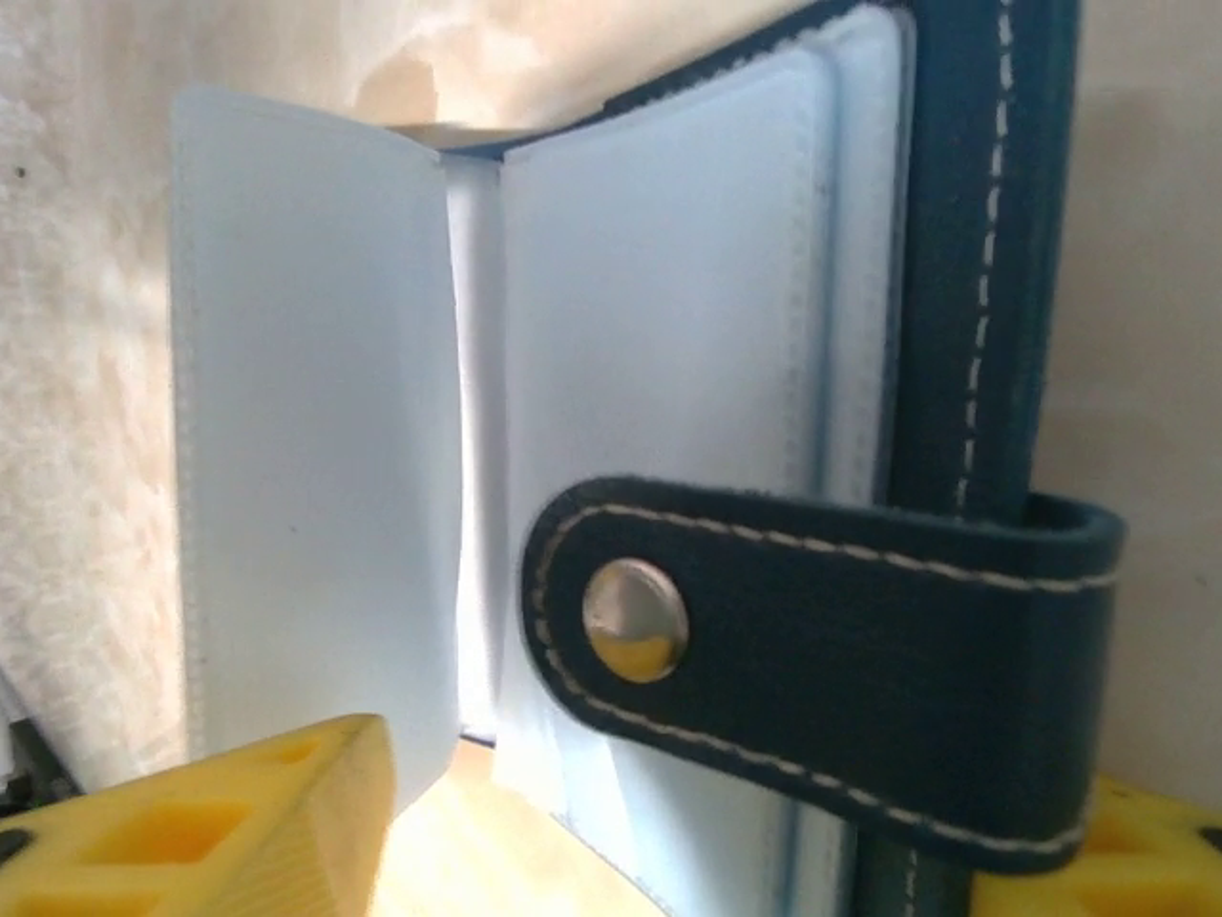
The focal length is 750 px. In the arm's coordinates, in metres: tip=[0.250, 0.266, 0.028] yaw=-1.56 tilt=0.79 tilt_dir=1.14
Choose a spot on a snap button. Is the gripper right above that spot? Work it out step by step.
Snap button: at (634, 616)
Going straight down, the gripper lands at: (645, 733)
Gap right in the picture ≈ 0.017 m
Gap up in the picture ≈ 0.027 m
Picture right, in the arm's axes = (cos(yaw), sin(yaw)) = (cos(-1.56), sin(-1.56)) = (0.011, -1.000)
Picture up, in the arm's axes = (-sin(yaw), cos(yaw)) = (1.000, 0.011)
Move = gap right × picture right + gap up × picture up = 0.017 × (0.011, -1.000) + 0.027 × (1.000, 0.011) = (0.027, -0.017) m
Goal = tip + move = (0.250, 0.266) + (0.027, -0.017) = (0.277, 0.249) m
Distance to move = √(0.027² + (-0.017)²) = 0.032 m
Lined up (within 0.02 m)? 0.032 ≥ 0.02, so no
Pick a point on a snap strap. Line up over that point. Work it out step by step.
Snap strap: at (888, 667)
Going straight down, the gripper lands at: (645, 733)
Gap right in the picture ≈ 0.038 m
Gap up in the picture ≈ 0.027 m
Picture right, in the arm's axes = (cos(yaw), sin(yaw)) = (cos(-1.56), sin(-1.56)) = (0.011, -1.000)
Picture up, in the arm's axes = (-sin(yaw), cos(yaw)) = (1.000, 0.011)
Move = gap right × picture right + gap up × picture up = 0.038 × (0.011, -1.000) + 0.027 × (1.000, 0.011) = (0.027, -0.038) m
Goal = tip + move = (0.250, 0.266) + (0.027, -0.038) = (0.277, 0.228) m
Distance to move = √(0.027² + (-0.038)²) = 0.047 m
Lined up before moving (within 0.02 m)? 0.047 ≥ 0.02, so no
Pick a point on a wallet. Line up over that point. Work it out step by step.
Wallet: at (711, 333)
Going straight down, the gripper lands at: (645, 733)
Gap right in the picture ≈ 0.010 m
Gap up in the picture ≈ 0.051 m
Picture right, in the arm's axes = (cos(yaw), sin(yaw)) = (cos(-1.56), sin(-1.56)) = (0.011, -1.000)
Picture up, in the arm's axes = (-sin(yaw), cos(yaw)) = (1.000, 0.011)
Move = gap right × picture right + gap up × picture up = 0.010 × (0.011, -1.000) + 0.051 × (1.000, 0.011) = (0.051, -0.009) m
Goal = tip + move = (0.250, 0.266) + (0.051, -0.009) = (0.301, 0.257) m
Distance to move = √(0.051² + (-0.009)²) = 0.052 m
Lined up before moving (within 0.02 m)? 0.052 ≥ 0.02, so no
